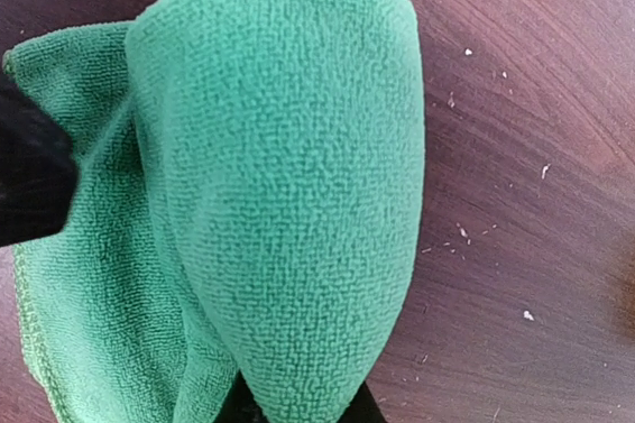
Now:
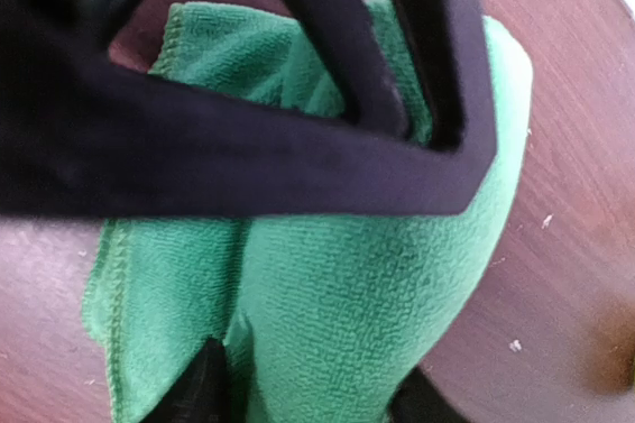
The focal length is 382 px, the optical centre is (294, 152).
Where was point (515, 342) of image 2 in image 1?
[526, 313]
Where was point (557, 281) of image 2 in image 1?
[566, 237]
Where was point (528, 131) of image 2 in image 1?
[503, 75]
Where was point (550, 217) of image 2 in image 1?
[546, 167]
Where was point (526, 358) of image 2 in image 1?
[543, 326]
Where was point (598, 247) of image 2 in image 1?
[611, 189]
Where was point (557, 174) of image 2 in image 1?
[547, 117]
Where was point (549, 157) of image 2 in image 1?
[534, 100]
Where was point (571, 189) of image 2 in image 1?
[568, 130]
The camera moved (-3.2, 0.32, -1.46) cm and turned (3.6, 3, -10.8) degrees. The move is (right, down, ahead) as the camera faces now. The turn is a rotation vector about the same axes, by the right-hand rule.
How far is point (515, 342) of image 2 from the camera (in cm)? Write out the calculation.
In image 1: (526, 313)
Lens distortion: too large to triangulate
Estimated depth ~ 15.9 cm
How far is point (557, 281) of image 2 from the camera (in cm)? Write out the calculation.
In image 1: (566, 237)
Lens distortion: too large to triangulate
Estimated depth ~ 17.1 cm
